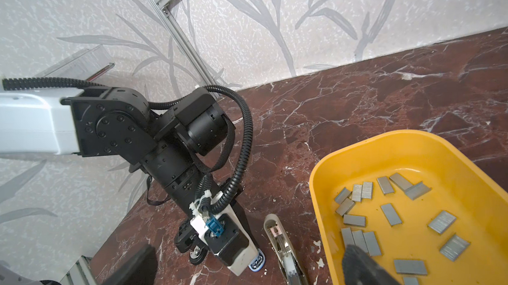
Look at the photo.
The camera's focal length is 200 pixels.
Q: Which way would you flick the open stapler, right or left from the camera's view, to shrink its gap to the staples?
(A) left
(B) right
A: (B) right
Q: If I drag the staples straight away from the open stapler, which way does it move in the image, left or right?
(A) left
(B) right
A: (B) right
